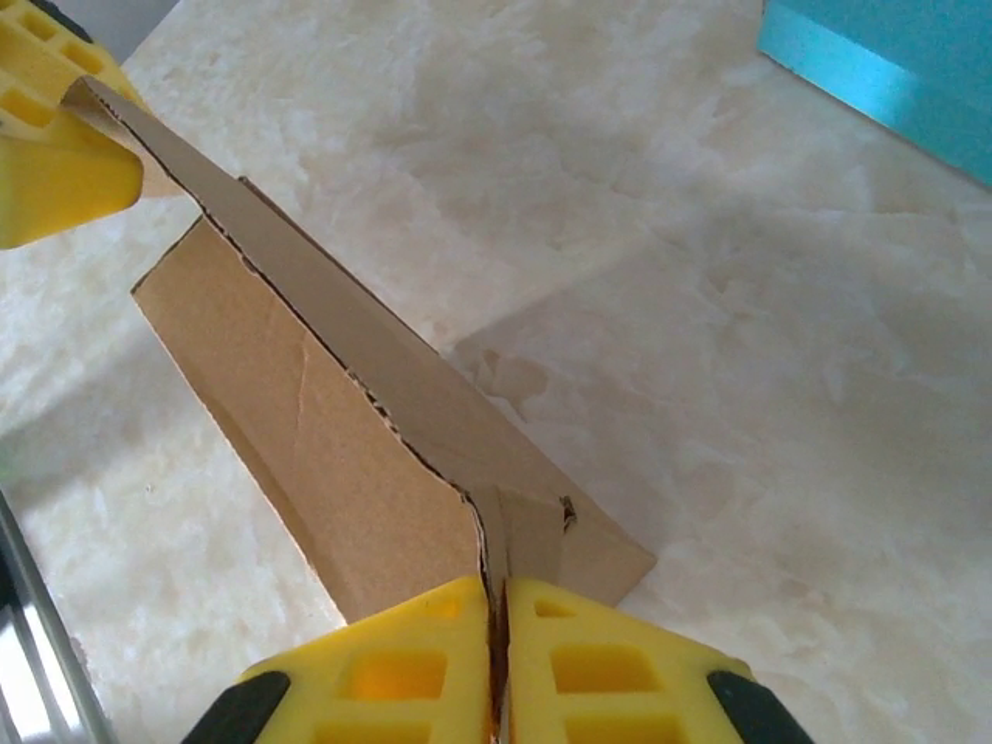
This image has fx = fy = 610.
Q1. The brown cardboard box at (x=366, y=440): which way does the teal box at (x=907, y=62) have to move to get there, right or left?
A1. left

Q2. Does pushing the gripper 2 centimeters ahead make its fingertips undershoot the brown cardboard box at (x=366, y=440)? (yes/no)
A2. yes

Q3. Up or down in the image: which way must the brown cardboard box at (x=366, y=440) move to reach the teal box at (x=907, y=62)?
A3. up

